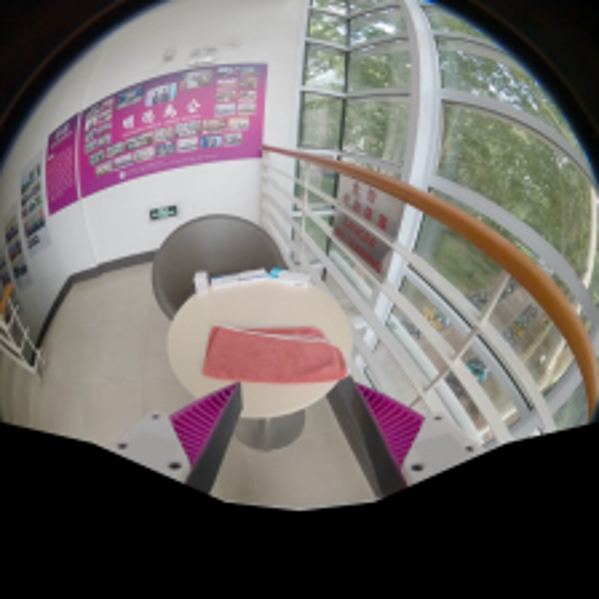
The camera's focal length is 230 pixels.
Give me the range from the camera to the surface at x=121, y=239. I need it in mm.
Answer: 2068 mm
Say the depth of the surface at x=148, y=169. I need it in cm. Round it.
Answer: 174 cm
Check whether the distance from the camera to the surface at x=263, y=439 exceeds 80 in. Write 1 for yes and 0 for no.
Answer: 0
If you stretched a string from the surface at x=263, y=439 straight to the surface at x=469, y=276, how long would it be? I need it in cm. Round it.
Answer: 172 cm
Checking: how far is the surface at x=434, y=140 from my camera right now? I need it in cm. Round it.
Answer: 113 cm
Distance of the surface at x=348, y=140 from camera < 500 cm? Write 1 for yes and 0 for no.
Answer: 1
